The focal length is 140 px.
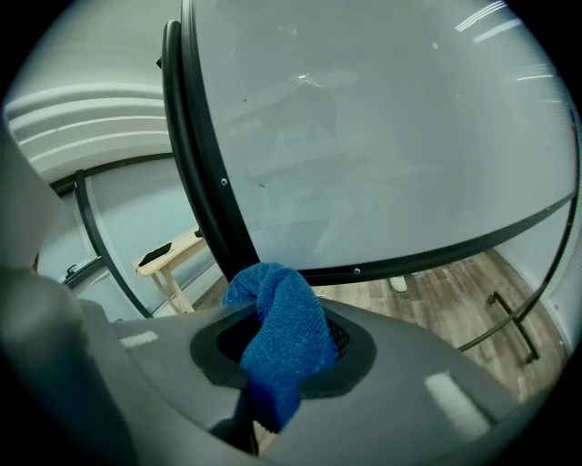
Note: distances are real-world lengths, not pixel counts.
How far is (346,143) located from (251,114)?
6.6 cm

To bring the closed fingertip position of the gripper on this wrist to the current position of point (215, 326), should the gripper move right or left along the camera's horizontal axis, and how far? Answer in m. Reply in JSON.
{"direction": "left", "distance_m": 0.032}

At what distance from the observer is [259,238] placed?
0.11m

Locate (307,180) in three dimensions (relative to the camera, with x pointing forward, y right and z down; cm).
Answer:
(8.8, 1.1, -3.3)

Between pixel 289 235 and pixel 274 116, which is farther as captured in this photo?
pixel 289 235

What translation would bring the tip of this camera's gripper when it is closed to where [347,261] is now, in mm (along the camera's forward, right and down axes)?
(0, 53, -27)

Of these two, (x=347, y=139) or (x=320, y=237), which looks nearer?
(x=347, y=139)

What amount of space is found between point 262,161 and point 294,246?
67 mm

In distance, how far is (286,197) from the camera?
3.73 inches

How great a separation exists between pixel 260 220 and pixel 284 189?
30 mm

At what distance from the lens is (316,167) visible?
0.08 meters

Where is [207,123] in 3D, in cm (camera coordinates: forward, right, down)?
(7.8, -6.3, -8.1)

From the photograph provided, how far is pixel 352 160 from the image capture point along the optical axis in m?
0.08

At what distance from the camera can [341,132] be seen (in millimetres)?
72

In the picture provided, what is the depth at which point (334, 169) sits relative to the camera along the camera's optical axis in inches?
3.25

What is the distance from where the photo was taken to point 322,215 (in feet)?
0.31

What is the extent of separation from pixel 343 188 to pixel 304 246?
0.05 meters

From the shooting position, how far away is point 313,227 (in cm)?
10.0

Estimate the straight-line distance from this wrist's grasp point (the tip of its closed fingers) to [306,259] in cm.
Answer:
3.5

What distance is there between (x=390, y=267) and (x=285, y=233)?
93mm

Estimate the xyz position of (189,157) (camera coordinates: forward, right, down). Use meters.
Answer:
(0.085, -0.080, -0.057)

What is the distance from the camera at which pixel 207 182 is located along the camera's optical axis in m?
0.10

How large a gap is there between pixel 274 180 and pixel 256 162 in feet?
0.06
